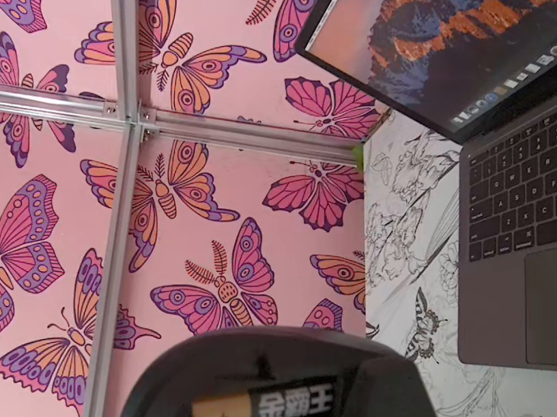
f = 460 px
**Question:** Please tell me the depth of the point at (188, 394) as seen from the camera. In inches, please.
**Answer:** Looks like 3.9 in.

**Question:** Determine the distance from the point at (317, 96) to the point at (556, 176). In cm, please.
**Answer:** Somewhere around 39.4 cm.

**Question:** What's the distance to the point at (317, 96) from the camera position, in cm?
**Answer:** About 75.7 cm.

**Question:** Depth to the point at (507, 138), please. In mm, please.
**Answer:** Roughly 488 mm from the viewpoint.

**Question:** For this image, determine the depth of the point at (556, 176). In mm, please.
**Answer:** About 426 mm from the camera.

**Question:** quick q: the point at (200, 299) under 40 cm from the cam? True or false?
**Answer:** False

